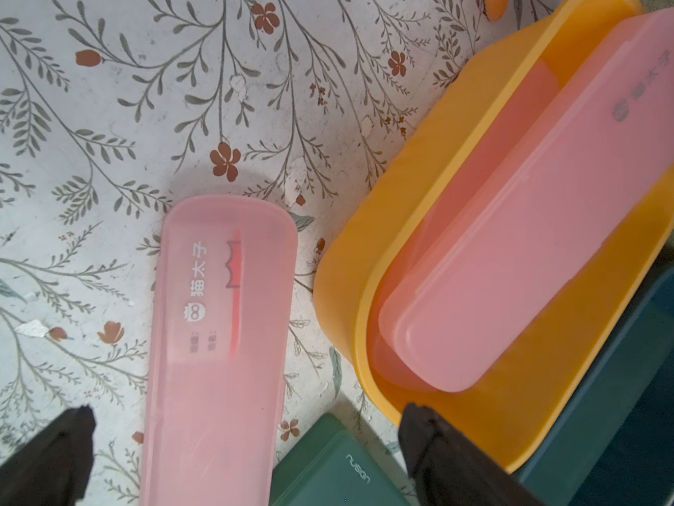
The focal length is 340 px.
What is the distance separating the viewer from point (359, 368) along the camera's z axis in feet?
0.521

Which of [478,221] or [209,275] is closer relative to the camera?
[209,275]

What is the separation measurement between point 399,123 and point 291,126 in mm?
75

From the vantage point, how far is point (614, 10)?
215mm

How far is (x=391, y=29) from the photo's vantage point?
0.702ft

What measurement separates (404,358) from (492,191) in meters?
0.094

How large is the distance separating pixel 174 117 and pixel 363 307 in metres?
0.125

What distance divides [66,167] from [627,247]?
332mm

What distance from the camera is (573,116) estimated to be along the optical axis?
7.64 inches

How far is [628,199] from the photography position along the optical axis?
0.228 metres

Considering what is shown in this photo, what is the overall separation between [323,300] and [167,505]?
0.438 ft

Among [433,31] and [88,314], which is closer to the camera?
[88,314]

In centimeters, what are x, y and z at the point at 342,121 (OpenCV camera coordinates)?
(0.2, -7.5, 20.7)

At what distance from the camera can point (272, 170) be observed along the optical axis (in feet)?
0.620

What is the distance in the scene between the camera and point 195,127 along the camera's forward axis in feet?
0.533

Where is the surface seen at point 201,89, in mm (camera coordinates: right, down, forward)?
(-70, -79, 161)

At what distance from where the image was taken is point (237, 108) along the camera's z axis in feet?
0.566

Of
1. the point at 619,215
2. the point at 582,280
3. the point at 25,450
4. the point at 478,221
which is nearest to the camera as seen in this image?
the point at 25,450

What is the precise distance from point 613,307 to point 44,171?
324mm

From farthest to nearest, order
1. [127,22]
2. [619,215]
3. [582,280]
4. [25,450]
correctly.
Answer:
[582,280], [619,215], [127,22], [25,450]

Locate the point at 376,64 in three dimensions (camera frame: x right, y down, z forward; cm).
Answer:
(2.2, -10.8, 21.3)

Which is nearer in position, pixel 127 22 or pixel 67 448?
pixel 67 448

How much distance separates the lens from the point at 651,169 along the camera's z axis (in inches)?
8.91
